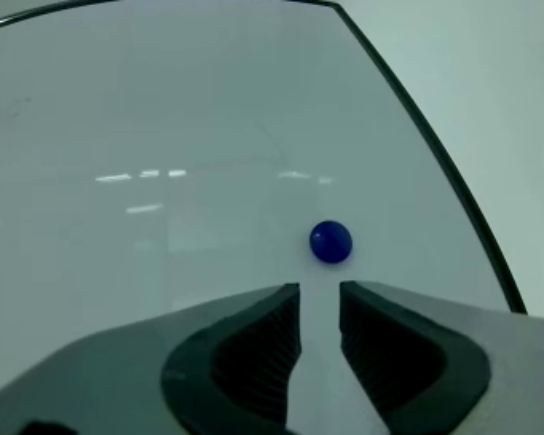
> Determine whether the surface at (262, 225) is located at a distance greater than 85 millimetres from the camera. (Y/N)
Y.
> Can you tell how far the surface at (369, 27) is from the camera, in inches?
33.4
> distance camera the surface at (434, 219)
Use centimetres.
18.2
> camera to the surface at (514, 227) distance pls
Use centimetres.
44.3
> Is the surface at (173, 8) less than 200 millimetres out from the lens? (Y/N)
N.
